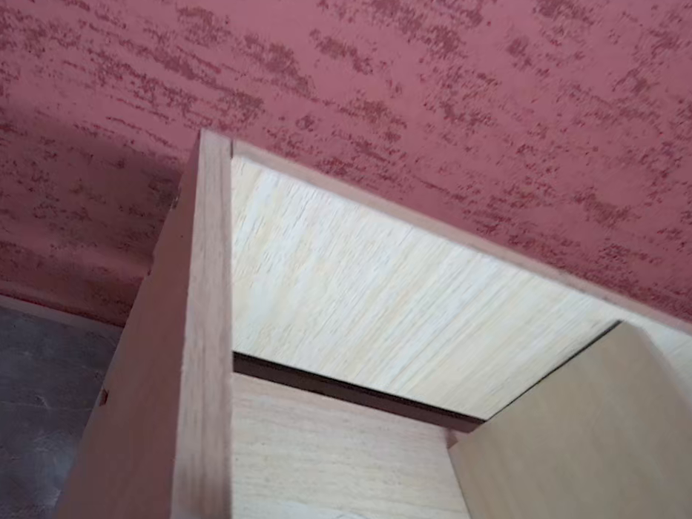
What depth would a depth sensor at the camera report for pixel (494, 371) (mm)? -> 253 millimetres or so.
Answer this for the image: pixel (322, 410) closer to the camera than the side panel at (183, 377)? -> no
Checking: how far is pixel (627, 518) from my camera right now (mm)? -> It's about 214 millimetres away.
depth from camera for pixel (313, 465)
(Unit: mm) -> 234 millimetres from the camera.
